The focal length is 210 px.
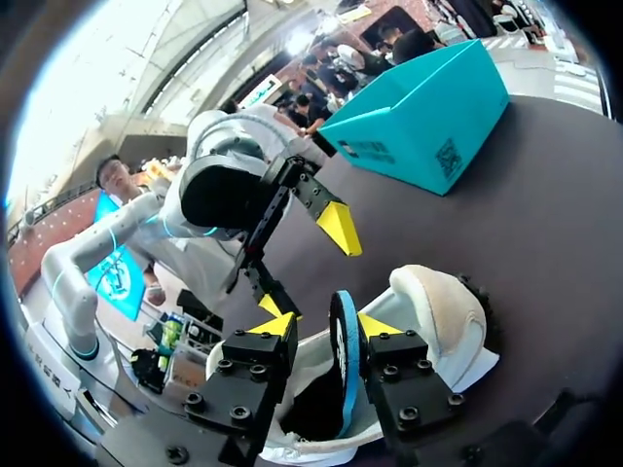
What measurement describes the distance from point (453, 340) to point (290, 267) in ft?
1.364

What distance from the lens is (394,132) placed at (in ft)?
0.710

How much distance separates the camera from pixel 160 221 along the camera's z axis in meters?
0.450

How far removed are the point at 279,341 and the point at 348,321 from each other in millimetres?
34

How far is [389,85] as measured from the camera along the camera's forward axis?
46.5cm

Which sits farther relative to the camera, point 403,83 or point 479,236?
point 403,83

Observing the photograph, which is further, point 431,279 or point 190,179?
point 190,179

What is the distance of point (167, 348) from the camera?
130.1cm

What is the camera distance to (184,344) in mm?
1383

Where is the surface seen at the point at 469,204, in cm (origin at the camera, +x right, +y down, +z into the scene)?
(17.9, -4.3, 20.8)

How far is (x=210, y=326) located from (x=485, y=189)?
239.3cm

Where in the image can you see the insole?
(343,355)

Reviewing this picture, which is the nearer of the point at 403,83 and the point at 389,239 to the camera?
the point at 389,239

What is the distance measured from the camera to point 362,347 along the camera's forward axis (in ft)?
0.274

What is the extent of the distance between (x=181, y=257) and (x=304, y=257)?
711 millimetres

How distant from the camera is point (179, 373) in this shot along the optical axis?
1.198 meters

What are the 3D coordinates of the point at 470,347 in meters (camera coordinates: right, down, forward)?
(0.078, 0.059, 0.079)

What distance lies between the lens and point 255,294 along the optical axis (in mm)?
197
